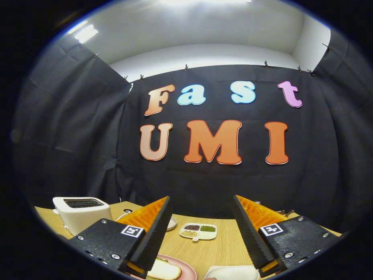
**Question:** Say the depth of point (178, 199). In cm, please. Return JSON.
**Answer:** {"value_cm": 82.5}

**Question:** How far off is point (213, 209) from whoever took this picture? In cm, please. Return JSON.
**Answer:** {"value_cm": 71.9}

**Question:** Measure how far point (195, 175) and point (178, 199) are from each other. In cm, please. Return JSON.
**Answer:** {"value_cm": 23.4}

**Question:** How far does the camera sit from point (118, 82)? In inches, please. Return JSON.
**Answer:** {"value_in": 48.9}

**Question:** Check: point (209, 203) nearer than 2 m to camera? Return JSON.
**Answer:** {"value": true}

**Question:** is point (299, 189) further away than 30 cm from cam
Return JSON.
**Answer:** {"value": true}

